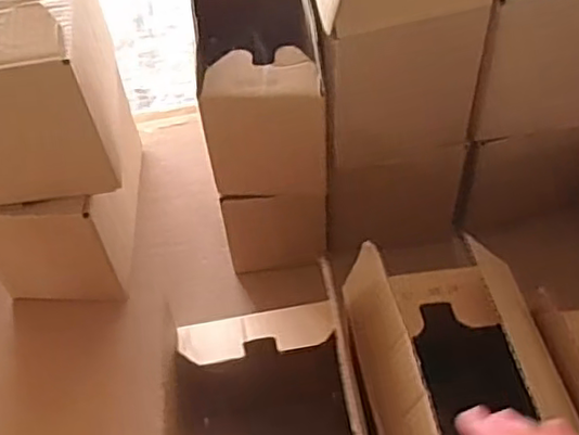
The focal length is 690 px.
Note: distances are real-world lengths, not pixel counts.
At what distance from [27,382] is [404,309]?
41.1cm

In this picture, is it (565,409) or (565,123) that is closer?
(565,409)

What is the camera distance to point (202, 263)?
780 mm

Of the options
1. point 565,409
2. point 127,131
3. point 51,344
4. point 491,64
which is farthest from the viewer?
point 127,131

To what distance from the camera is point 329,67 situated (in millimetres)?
544

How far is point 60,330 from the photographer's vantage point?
731 mm

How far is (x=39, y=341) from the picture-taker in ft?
2.384

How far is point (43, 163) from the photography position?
594 millimetres

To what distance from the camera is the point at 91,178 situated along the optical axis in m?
0.611

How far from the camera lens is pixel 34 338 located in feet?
2.392

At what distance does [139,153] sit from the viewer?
877mm

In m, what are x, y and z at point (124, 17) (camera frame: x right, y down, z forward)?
(-0.627, -0.752, 2.537)

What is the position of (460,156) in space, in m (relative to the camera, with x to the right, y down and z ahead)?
(0.162, -0.059, 0.663)

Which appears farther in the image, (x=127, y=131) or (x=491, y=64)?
(x=127, y=131)

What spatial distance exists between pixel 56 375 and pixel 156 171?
0.282 m

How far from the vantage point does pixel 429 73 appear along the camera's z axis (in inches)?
23.73

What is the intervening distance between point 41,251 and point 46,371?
127mm

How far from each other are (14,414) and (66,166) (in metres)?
0.270

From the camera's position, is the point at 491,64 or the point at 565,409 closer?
the point at 565,409

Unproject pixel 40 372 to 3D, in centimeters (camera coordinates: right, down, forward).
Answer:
(-26.1, 16.2, 70.7)

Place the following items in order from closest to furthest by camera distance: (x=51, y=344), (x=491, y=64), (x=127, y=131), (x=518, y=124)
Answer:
(x=491, y=64) < (x=518, y=124) < (x=51, y=344) < (x=127, y=131)

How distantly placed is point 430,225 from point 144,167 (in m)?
0.371

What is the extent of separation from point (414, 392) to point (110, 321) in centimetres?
40.4
